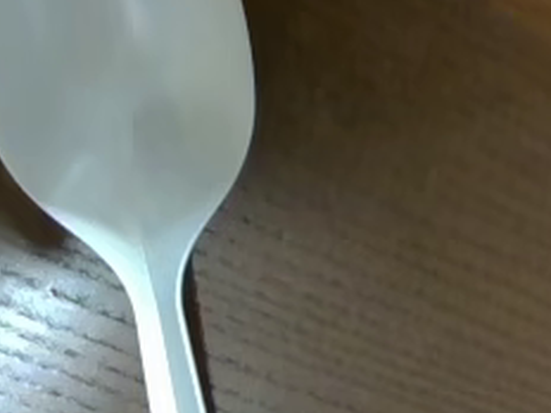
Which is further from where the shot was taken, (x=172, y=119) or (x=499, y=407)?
(x=499, y=407)

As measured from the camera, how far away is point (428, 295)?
5.33 inches

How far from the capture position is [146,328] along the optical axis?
128mm

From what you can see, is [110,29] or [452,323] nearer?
[110,29]

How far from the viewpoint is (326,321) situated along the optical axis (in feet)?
0.443

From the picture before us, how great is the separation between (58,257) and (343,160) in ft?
0.160

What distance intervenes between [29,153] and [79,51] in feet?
0.054

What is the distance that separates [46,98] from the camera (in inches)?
4.26

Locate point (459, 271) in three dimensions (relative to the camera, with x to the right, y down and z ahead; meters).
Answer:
(0.032, 0.011, 0.134)

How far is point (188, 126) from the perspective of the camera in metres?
0.112

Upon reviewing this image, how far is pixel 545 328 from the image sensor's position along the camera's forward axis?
0.462 feet

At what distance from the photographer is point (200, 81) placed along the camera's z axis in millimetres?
109

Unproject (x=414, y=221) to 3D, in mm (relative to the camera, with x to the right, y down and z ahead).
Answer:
(23, 3, 130)

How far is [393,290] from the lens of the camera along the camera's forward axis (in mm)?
134

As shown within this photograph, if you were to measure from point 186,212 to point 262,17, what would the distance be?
0.031m

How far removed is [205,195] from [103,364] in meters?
0.039

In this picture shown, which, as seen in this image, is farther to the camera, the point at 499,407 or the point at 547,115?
the point at 499,407

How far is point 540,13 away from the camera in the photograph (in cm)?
11.8

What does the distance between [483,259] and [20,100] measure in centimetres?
8.0

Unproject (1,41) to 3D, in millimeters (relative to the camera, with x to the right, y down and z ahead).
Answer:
(-37, -22, 104)
